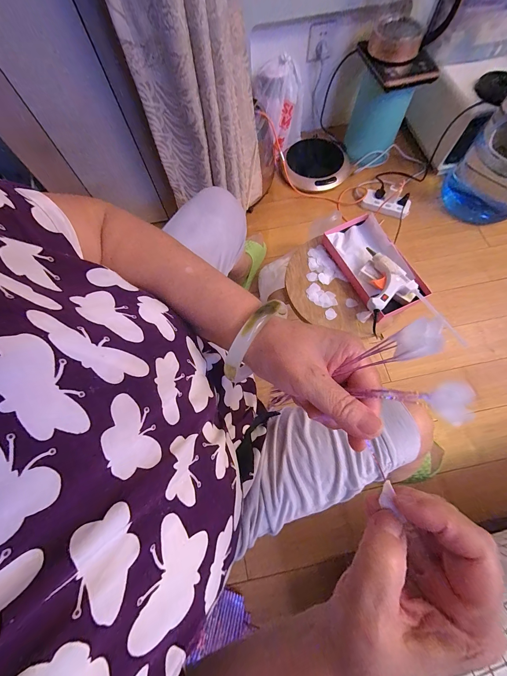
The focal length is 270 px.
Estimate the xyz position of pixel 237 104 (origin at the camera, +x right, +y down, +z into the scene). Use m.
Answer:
(-0.038, -0.551, 0.631)

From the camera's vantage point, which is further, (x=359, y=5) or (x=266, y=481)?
(x=359, y=5)

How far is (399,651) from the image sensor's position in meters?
0.127

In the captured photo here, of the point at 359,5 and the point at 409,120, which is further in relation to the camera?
the point at 409,120

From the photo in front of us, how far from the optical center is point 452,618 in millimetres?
127

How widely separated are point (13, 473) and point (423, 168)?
1309 mm

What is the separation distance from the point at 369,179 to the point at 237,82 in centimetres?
64.0

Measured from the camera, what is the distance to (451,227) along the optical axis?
0.953 meters

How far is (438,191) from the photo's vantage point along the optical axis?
0.998 metres

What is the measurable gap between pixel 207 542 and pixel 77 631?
0.076 m

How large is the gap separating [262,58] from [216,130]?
0.442 metres

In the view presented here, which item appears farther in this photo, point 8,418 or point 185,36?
point 185,36

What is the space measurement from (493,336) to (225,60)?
38.91 inches

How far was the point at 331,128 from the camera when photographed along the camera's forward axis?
1088mm

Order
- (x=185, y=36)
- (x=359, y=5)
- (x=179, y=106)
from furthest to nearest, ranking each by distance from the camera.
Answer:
1. (x=359, y=5)
2. (x=179, y=106)
3. (x=185, y=36)

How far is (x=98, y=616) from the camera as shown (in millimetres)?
125

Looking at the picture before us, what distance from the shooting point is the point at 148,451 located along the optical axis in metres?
0.170

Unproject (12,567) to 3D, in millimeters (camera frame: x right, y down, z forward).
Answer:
(-105, 100, 117)

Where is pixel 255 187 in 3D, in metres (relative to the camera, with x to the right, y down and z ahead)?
(0.006, -0.486, 0.862)

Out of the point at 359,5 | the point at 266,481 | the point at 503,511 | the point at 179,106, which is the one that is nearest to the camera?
the point at 266,481

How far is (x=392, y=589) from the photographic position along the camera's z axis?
0.132m

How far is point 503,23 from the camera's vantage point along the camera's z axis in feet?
2.554

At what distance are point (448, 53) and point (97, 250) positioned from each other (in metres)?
1.253
